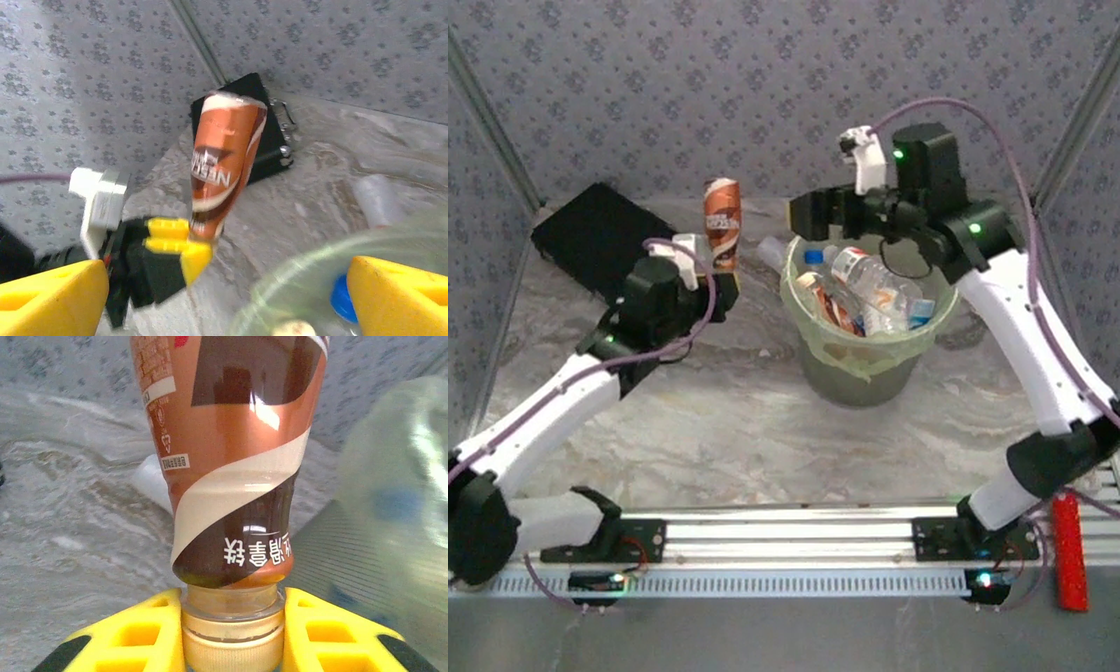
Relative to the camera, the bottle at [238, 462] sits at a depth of 6.4 cm.
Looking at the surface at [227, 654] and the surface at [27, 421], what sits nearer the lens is the surface at [227, 654].
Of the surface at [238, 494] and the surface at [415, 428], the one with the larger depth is the surface at [415, 428].
